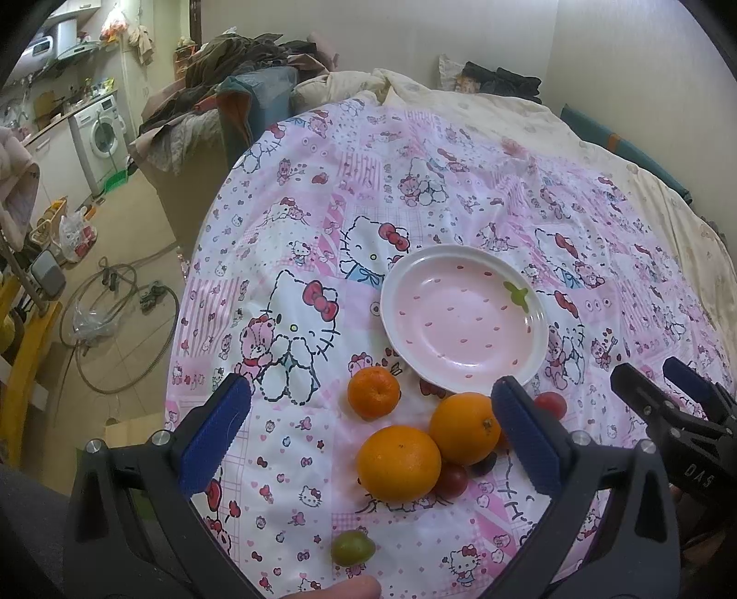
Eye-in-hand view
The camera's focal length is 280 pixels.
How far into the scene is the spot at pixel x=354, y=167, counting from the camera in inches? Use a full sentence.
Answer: In camera coordinates, the spot at pixel x=354, y=167 has a depth of 18.5in.
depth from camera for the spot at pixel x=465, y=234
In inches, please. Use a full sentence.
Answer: In camera coordinates, the spot at pixel x=465, y=234 has a depth of 16.1in.
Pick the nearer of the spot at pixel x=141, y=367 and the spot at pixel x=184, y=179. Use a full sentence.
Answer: Checking the spot at pixel x=141, y=367 against the spot at pixel x=184, y=179, the one with less depth is the spot at pixel x=184, y=179.
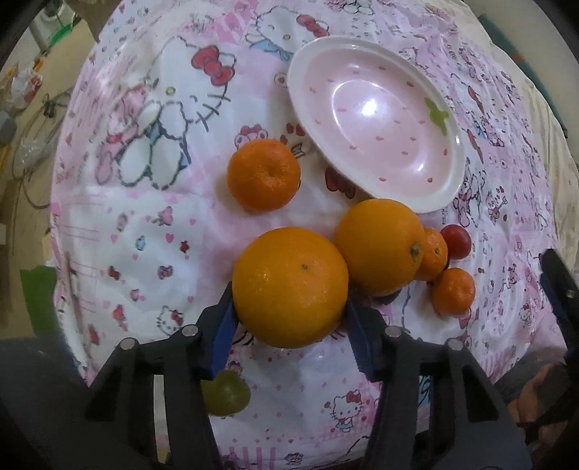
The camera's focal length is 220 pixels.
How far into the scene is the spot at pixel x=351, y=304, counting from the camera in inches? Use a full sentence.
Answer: In camera coordinates, the spot at pixel x=351, y=304 has a depth of 3.7in.
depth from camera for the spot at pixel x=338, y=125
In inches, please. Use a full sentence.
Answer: In camera coordinates, the spot at pixel x=338, y=125 has a depth of 6.9in.
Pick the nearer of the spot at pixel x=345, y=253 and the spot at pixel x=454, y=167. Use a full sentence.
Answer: Checking the spot at pixel x=345, y=253 against the spot at pixel x=454, y=167, the one with less depth is the spot at pixel x=345, y=253.
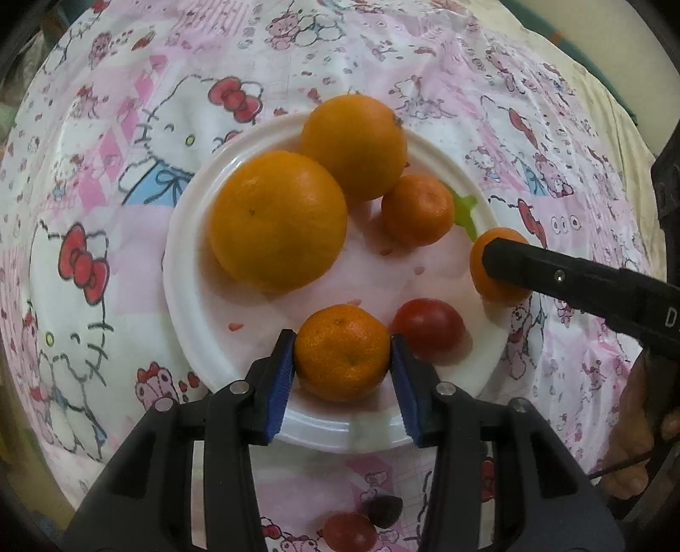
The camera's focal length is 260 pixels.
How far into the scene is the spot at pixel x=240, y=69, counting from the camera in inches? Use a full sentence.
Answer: In camera coordinates, the spot at pixel x=240, y=69 has a depth of 6.3in.
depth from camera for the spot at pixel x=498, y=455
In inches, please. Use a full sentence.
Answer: In camera coordinates, the spot at pixel x=498, y=455 has a depth of 2.1in.
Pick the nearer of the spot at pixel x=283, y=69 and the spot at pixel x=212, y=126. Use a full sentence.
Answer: Checking the spot at pixel x=283, y=69 against the spot at pixel x=212, y=126, the one with less depth is the spot at pixel x=212, y=126.
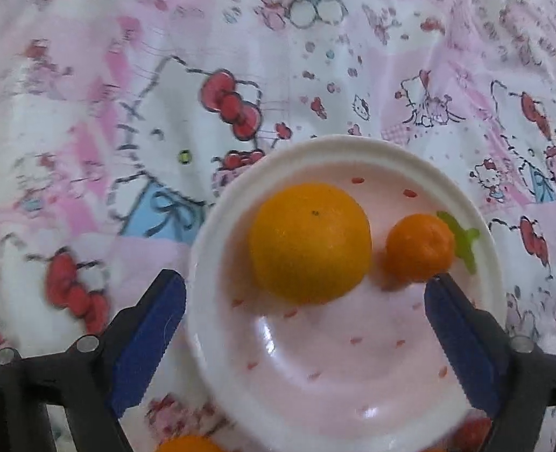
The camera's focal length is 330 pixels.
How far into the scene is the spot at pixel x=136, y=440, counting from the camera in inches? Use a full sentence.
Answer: In camera coordinates, the spot at pixel x=136, y=440 has a depth of 5.5in.
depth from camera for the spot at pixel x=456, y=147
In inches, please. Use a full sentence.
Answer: In camera coordinates, the spot at pixel x=456, y=147 has a depth of 9.4in.
